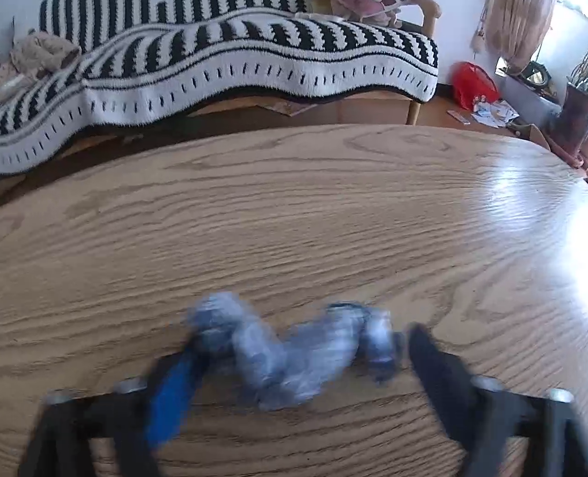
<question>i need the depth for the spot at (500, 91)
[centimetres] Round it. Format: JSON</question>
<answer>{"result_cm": 170}</answer>
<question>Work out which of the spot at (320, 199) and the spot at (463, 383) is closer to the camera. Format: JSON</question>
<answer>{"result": "spot at (463, 383)"}</answer>
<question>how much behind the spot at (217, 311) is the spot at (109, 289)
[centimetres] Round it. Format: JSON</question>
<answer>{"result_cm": 4}</answer>
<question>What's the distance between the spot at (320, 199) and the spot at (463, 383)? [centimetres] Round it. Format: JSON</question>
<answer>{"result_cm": 14}</answer>
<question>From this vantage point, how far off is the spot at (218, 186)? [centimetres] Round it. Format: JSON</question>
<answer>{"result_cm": 19}</answer>
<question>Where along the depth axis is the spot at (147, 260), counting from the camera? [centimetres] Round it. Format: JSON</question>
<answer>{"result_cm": 15}</answer>
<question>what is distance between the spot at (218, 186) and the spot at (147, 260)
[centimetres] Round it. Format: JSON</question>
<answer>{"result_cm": 7}</answer>
